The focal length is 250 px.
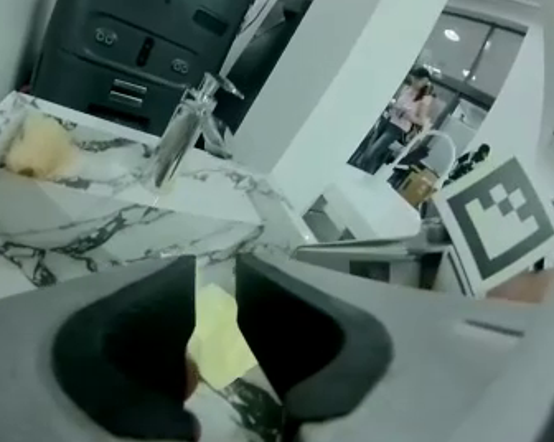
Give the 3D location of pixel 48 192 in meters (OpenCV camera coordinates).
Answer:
(-0.249, -0.013, 0.206)

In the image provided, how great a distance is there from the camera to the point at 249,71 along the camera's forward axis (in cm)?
90.1

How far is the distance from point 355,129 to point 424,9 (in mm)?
339

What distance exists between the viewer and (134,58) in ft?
1.589

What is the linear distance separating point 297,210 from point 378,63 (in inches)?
17.23

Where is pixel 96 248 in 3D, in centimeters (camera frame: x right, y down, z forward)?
(-24.7, 5.5, 30.4)

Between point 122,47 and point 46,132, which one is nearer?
point 46,132

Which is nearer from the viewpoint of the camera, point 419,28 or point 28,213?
point 28,213

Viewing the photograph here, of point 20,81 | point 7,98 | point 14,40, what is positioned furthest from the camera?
point 20,81

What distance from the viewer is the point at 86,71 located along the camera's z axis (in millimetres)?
442

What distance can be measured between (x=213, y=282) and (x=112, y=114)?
1.836 feet

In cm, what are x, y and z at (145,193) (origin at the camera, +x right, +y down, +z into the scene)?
(-16.9, -2.8, 29.6)

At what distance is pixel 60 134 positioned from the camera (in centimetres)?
21.3

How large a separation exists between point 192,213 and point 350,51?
0.434 meters

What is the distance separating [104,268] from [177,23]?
2.015ft

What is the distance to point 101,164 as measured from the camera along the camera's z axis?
269mm

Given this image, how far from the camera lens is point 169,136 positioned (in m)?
0.265

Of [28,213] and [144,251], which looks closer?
[28,213]

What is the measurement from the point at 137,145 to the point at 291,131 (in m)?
0.350

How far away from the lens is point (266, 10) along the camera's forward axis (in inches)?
33.27

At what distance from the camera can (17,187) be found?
0.182 m

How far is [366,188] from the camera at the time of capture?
2.992 feet

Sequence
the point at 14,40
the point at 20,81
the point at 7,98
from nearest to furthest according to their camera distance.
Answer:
the point at 7,98, the point at 14,40, the point at 20,81
